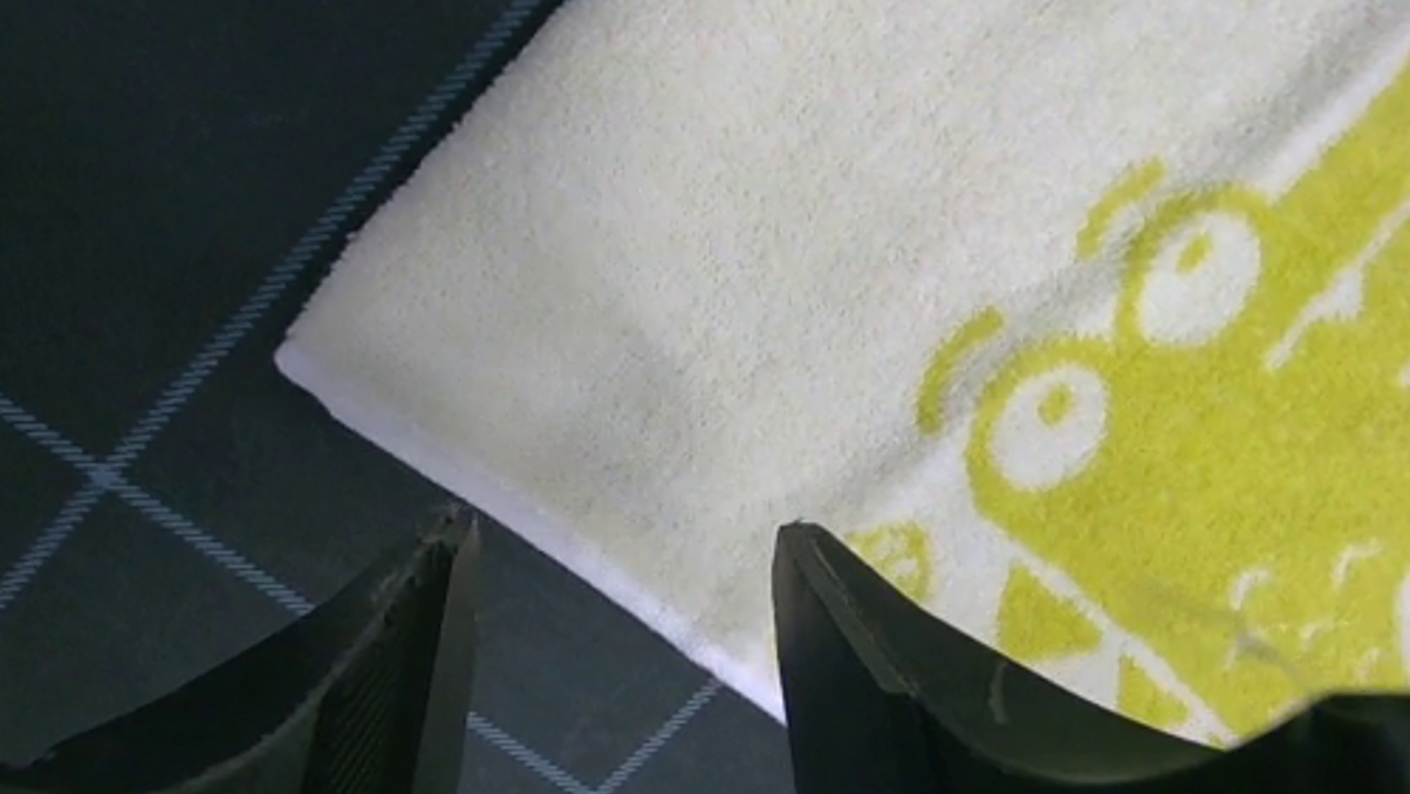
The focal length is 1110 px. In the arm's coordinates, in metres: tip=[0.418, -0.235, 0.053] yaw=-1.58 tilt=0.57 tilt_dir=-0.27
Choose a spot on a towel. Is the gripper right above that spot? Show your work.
Towel: pixel (1021, 190)
Spot straight below the gripper: (586, 428)
Error right in the picture ≈ 0.075 m
Error up in the picture ≈ 0.039 m
Picture right, in the arm's axes = (cos(yaw), sin(yaw)) = (cos(-1.58), sin(-1.58)) = (-0.009, -1.000)
Picture up, in the arm's axes = (-sin(yaw), cos(yaw)) = (1.000, -0.009)
Move = error right × picture right + error up × picture up = 0.075 × (-0.009, -1.000) + 0.039 × (1.000, -0.009) = (0.038, -0.075) m
Goal = tip + move = (0.418, -0.235) + (0.038, -0.075) = (0.456, -0.310) m
Length of the move = √(0.038² + (-0.075)²) = 0.084 m
Lined up (within 0.02 m)? 0.084 ≥ 0.02, so no
